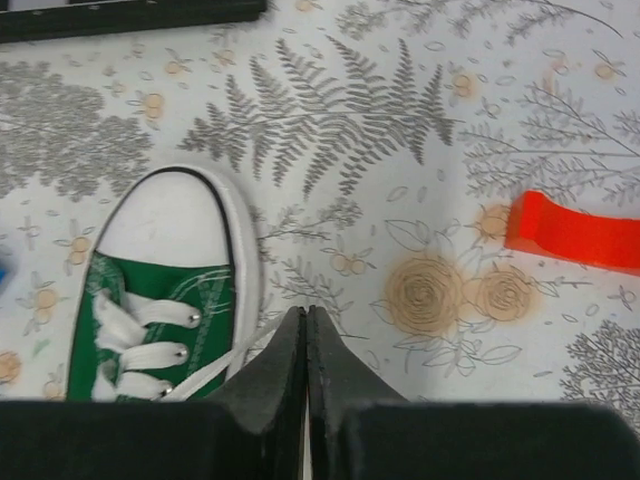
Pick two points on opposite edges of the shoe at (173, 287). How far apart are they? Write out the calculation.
Actual size ≈ 8.8 cm
Opposite edges: (85, 276), (259, 299)
Size in the image = √((259 - 85)² + (299 - 276)²) = 176 px
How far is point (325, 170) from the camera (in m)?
0.273
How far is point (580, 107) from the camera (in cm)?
26.6
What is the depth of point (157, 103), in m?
0.290
